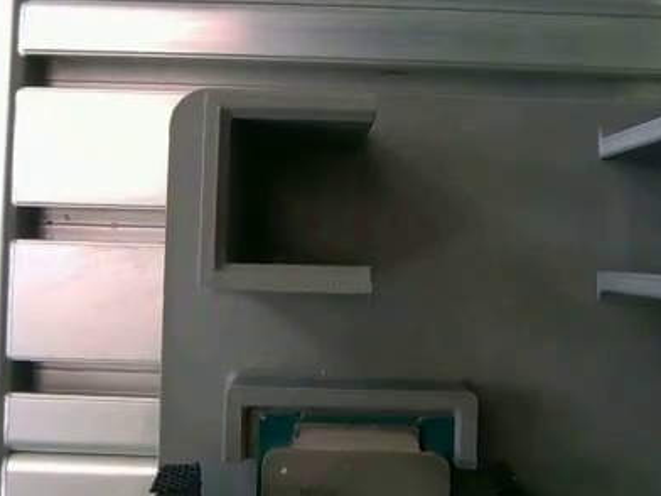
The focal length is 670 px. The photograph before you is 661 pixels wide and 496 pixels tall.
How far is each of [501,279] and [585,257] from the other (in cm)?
2.2

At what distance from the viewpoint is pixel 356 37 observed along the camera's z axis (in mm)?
174

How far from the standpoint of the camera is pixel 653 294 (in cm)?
14.3

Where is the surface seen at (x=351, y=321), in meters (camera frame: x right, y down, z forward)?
(0.005, 0.018, 0.167)

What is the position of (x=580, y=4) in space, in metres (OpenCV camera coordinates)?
(0.066, -0.064, 0.177)

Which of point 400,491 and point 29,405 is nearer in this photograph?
point 400,491

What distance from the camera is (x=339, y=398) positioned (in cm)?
15.5

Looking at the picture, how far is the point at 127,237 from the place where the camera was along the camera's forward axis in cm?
17.4

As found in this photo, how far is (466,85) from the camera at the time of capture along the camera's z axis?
0.18 m

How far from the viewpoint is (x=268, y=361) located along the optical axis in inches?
6.52

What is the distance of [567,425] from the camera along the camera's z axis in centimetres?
17.0

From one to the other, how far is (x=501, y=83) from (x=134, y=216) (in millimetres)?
103

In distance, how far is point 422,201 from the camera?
0.550ft

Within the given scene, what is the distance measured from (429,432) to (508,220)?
0.06 metres

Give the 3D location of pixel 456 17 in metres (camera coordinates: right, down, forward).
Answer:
(0.033, -0.060, 0.175)

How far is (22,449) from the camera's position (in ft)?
0.57

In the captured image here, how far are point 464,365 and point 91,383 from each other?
0.315ft

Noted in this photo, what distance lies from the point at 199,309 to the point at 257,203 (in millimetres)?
30

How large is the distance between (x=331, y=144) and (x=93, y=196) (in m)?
0.06
